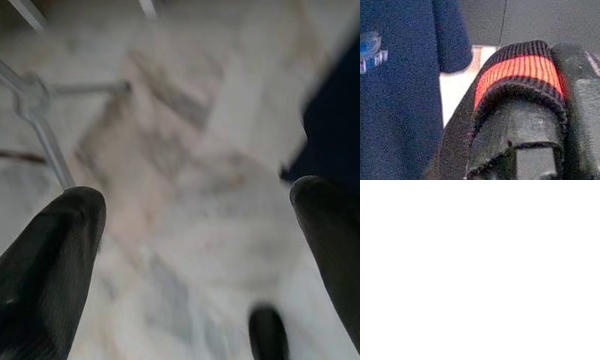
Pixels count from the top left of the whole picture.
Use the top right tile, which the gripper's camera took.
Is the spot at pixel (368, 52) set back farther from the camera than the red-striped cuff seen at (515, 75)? Yes
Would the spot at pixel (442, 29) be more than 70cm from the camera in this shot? No
